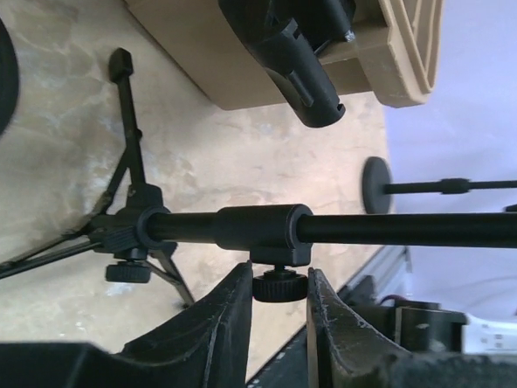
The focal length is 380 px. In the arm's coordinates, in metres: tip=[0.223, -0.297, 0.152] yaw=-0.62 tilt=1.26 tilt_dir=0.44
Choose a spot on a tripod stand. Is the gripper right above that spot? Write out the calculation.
Tripod stand: pixel (118, 243)
Where the gripper would land: (279, 273)
Offset right in the picture ≈ -0.028 m
Offset up in the picture ≈ 0.012 m
Picture right, in the arm's axes = (cos(yaw), sin(yaw)) = (cos(-0.62), sin(-0.62)) = (0.814, -0.581)
Picture up, in the arm's axes = (-sin(yaw), cos(yaw)) = (0.581, 0.814)
Move = offset right × picture right + offset up × picture up = -0.028 × (0.814, -0.581) + 0.012 × (0.581, 0.814) = (-0.016, 0.026) m
Target = tip + move = (0.223, -0.297) + (-0.016, 0.026) = (0.207, -0.271) m
Distance to move = √((-0.016)² + 0.026²) = 0.031 m
Lined up (within 0.02 m)? 0.031 ≥ 0.02, so no
